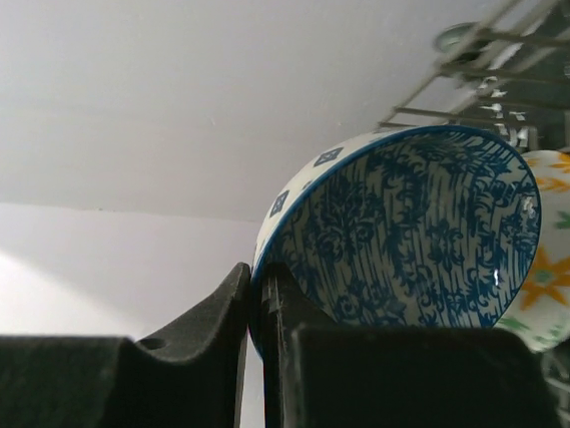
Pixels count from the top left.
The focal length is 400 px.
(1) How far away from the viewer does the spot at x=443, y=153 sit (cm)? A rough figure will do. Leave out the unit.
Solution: 16
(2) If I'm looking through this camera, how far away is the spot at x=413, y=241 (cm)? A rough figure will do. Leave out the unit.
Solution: 18
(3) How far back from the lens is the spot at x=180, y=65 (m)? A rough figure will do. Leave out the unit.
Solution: 0.36
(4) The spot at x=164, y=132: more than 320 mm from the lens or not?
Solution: yep
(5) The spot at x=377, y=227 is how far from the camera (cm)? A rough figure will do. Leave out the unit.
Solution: 18
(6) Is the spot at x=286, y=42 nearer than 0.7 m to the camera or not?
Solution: yep
